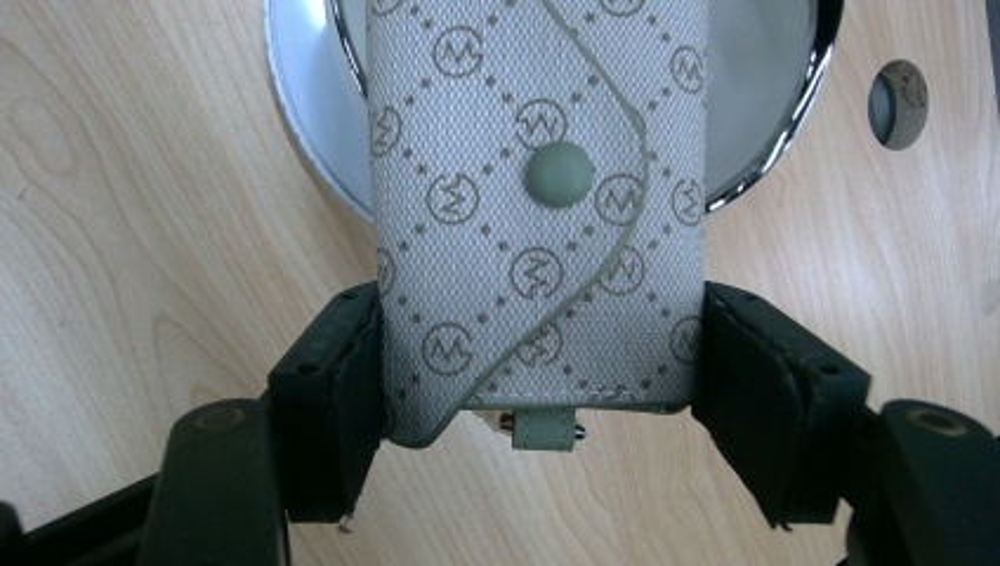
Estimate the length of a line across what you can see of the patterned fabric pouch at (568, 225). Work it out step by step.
Actual size ≈ 5.2 cm
Opposite edges: (376, 225), (701, 225)
Apparent size = 701 - 376 = 325 px
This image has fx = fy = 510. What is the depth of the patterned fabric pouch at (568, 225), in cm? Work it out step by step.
Depth = focal length × actual size / apparent size = 510 × 5.2 / 325 = 8.2 cm
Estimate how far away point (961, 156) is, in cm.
31.0
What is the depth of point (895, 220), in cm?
29.7
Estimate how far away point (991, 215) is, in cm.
32.7
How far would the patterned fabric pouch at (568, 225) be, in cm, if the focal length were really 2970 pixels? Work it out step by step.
Depth = focal length × actual size / apparent size = 2970 × 5.2 / 325 = 47.5 cm
